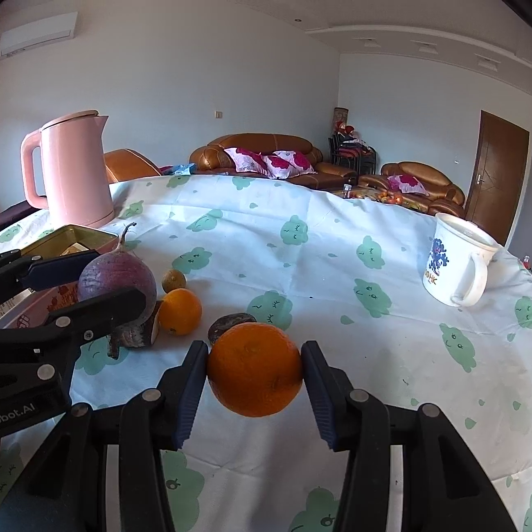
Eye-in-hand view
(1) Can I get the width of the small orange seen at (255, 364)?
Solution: approximately 43 millimeters
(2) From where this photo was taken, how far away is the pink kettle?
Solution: approximately 353 millimeters
